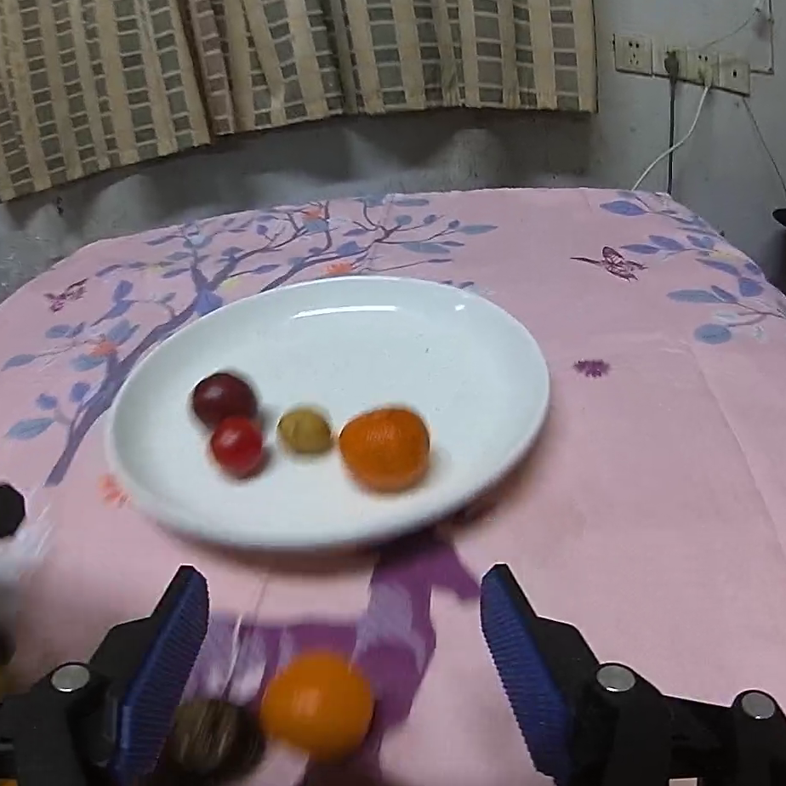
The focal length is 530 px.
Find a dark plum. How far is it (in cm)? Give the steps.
Location: (223, 397)
Edges: (192, 409), (251, 389)
Size in pixels = √((251 - 192)² + (409 - 389)²) = 62 px
True size ≈ 3.5 cm
Distance from the camera = focal length × true size / size in pixels = 530 × 3.5 / 62 = 29.9 cm
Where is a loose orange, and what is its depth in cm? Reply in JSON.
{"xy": [317, 703], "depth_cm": 15.5}
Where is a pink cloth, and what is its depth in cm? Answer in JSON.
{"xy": [725, 475], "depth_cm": 22.3}
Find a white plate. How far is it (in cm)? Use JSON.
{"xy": [478, 338], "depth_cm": 33.2}
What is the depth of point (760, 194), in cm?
82.2
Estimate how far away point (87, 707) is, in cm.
6.8
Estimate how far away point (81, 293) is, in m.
0.553
